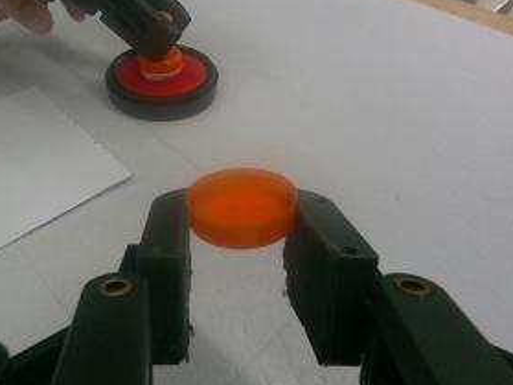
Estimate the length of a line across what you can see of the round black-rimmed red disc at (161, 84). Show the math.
Real size ≈ 6.4 cm
Edge pixels: (108, 90), (216, 79)
Size in the image = √((216 − 108)² + (90 − 79)²) = 109 px
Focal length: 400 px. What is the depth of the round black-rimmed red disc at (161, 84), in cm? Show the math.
Distance from the camera = focal length × real size ÷ size in the image = 400 × 6.4 ÷ 109 = 23.5 cm
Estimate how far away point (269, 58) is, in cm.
28.4
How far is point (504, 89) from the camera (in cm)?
26.5
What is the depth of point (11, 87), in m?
0.251
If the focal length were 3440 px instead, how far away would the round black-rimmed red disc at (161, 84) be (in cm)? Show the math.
Distance from the camera = focal length × real size ÷ size in the image = 3440 × 6.4 ÷ 109 = 202.0 cm
